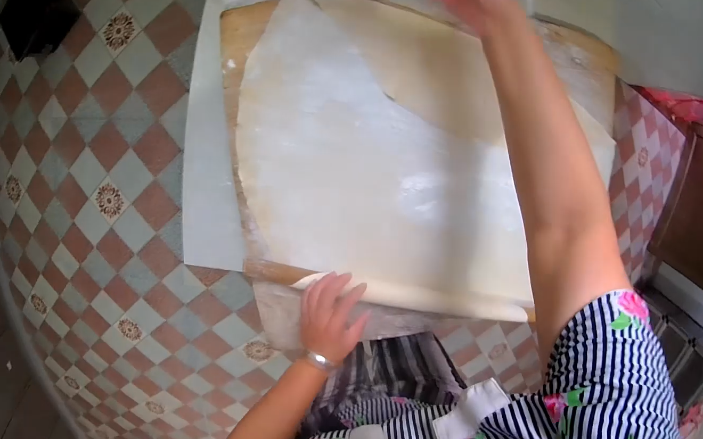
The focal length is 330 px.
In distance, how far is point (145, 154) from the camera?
92.0 centimetres

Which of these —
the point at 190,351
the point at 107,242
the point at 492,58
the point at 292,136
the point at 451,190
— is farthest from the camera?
the point at 190,351

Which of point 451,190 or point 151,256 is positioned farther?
point 151,256

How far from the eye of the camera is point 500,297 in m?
0.580

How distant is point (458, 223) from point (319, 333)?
0.287m

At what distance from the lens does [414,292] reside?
22.41 inches

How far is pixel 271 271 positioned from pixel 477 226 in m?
0.351

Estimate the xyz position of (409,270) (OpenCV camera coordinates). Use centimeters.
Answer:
(10.0, 8.7, 55.2)

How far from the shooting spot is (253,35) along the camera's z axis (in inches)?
15.00

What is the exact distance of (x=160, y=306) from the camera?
3.734 ft

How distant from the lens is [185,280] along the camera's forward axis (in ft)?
3.598

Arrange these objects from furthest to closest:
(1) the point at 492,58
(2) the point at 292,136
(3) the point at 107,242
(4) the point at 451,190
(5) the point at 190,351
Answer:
(5) the point at 190,351, (3) the point at 107,242, (4) the point at 451,190, (2) the point at 292,136, (1) the point at 492,58

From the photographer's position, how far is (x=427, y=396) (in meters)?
0.510

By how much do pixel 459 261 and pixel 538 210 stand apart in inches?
11.55

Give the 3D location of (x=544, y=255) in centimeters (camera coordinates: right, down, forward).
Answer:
(18.3, 3.5, 27.0)

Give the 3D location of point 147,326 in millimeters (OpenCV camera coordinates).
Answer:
(-880, 466, 1158)

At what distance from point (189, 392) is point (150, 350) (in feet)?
0.993

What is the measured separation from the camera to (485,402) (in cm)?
22.6

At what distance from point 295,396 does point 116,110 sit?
1041mm

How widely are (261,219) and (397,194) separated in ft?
0.692

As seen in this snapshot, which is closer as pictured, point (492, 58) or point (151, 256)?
point (492, 58)

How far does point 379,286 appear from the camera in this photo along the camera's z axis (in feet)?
1.832
